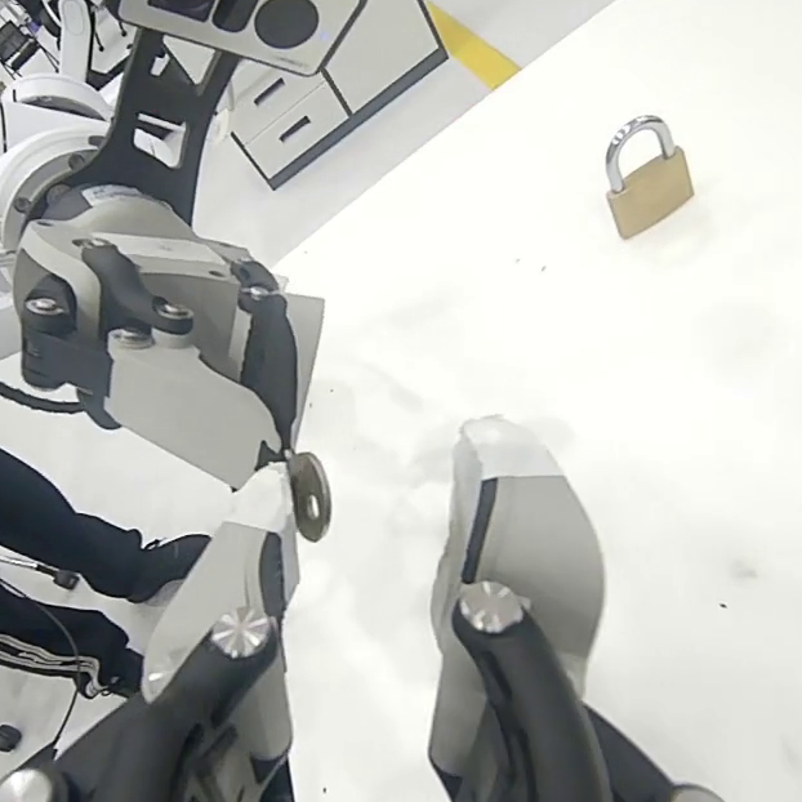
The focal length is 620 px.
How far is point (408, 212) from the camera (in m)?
0.499
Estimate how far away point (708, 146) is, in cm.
36.1
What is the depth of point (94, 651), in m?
1.347
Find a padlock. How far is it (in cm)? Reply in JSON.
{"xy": [644, 196], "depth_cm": 34.6}
